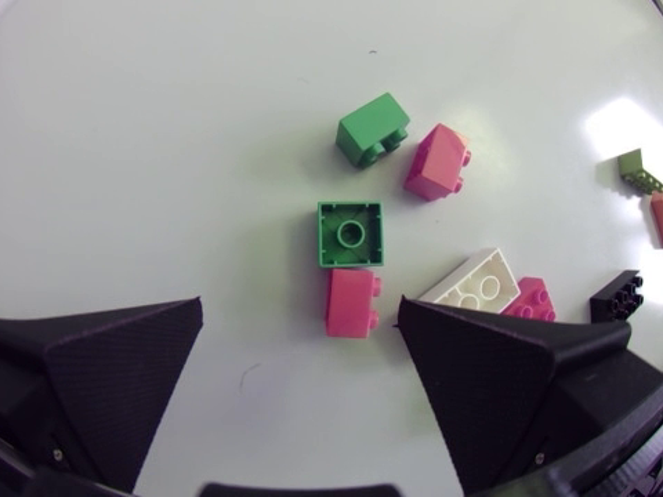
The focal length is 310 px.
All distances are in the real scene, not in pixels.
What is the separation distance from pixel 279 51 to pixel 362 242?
131 mm

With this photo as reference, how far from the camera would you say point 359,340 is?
171 mm

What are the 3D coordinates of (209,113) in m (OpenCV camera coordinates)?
(-0.073, -0.081, 0.167)

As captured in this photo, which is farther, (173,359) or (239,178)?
(239,178)

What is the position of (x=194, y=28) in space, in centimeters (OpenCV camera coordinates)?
(-9.4, -15.6, 16.7)

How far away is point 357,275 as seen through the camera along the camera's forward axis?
0.141 metres

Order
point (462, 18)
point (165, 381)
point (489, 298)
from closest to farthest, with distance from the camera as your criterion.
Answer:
point (165, 381) → point (489, 298) → point (462, 18)

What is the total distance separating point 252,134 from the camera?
0.553 feet

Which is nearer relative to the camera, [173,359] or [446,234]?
[173,359]

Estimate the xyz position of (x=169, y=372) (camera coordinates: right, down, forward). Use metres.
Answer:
(-0.047, 0.038, 0.079)

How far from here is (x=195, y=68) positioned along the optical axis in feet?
0.547

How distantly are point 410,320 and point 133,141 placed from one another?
0.624 ft

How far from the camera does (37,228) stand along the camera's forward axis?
0.524 ft

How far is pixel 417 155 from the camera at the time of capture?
166 mm

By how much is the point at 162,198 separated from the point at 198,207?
25 millimetres

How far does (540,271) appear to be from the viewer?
0.178m

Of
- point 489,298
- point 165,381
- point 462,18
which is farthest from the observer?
point 462,18

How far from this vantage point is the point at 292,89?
0.558 ft

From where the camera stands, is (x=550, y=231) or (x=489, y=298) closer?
(x=489, y=298)

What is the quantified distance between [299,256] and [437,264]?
79 mm

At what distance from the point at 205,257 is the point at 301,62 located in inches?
5.22

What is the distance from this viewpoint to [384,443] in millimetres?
172

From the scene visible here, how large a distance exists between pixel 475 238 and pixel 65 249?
272mm
